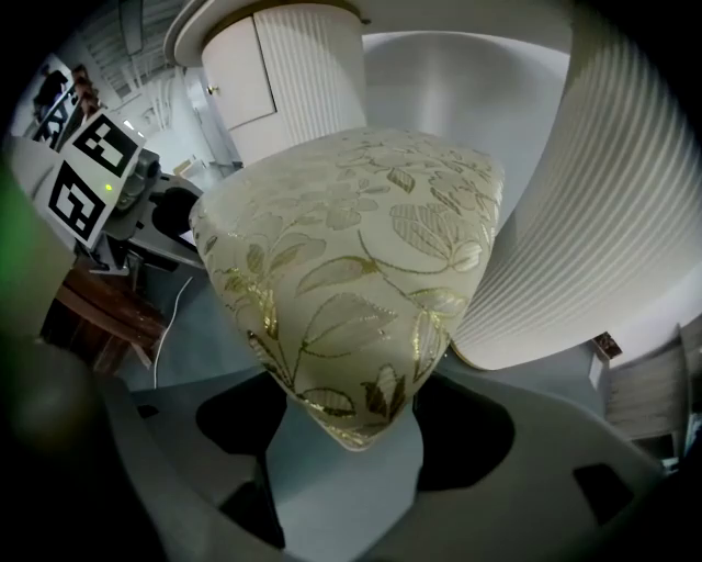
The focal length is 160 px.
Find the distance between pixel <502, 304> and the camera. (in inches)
9.2

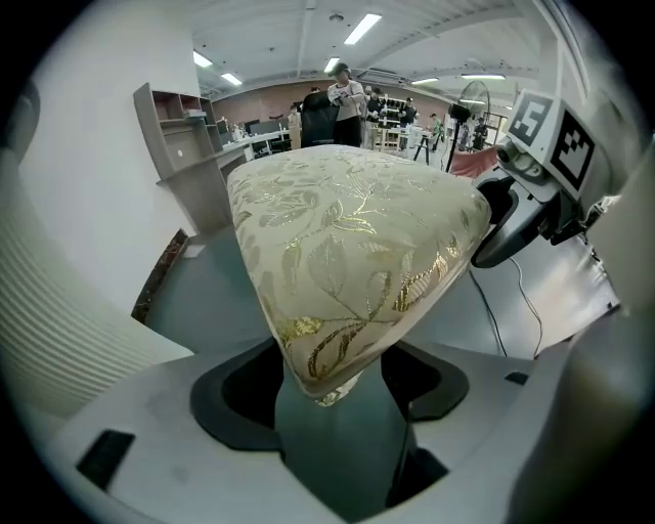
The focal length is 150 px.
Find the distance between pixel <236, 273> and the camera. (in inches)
24.1

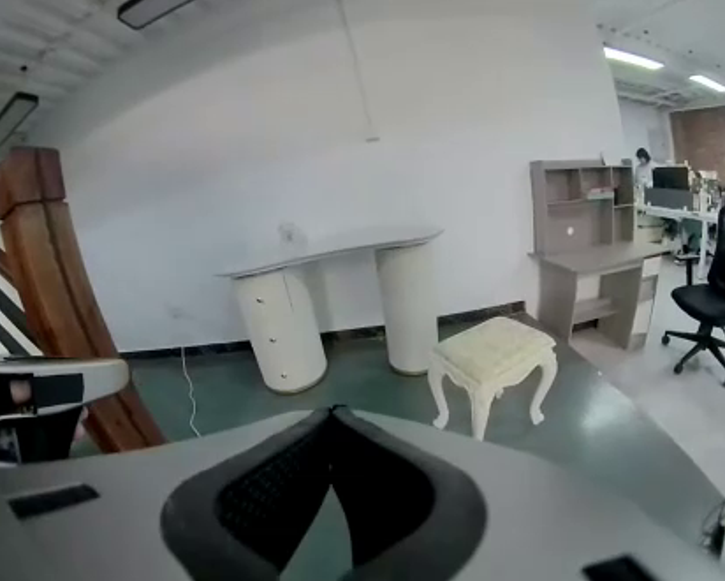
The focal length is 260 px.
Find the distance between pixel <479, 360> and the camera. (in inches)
30.9

